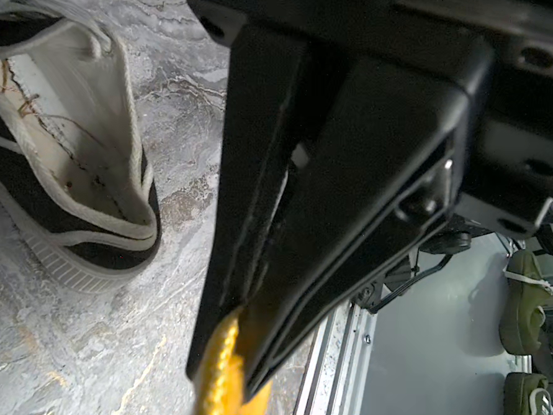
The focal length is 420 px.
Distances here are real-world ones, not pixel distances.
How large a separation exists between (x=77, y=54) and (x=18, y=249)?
0.119m

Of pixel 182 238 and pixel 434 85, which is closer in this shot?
pixel 434 85

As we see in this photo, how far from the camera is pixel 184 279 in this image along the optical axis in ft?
1.097

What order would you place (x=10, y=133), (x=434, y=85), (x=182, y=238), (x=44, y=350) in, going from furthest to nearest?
(x=182, y=238) → (x=44, y=350) → (x=10, y=133) → (x=434, y=85)

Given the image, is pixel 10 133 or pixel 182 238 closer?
pixel 10 133

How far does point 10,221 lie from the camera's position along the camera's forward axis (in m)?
0.255

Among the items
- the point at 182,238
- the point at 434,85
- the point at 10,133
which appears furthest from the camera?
the point at 182,238

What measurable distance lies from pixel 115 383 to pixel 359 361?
279 mm

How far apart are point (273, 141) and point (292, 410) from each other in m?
0.345

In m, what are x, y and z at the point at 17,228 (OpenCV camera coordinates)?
(-0.165, 0.013, 0.257)

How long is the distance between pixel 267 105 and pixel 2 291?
0.750ft

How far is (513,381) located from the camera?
27.63 inches

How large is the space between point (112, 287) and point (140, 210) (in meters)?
0.082

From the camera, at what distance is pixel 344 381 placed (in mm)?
443

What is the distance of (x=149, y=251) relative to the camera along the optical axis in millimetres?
257

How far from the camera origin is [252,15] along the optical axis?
103mm

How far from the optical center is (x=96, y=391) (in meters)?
0.268

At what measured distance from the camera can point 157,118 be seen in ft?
1.159

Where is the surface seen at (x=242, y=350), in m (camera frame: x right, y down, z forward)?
(-0.008, 0.030, 0.094)

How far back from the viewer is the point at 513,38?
0.084m

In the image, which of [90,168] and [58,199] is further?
[90,168]

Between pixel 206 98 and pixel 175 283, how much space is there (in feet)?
0.558

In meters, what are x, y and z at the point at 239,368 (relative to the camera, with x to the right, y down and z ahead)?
(-0.008, 0.033, 0.092)
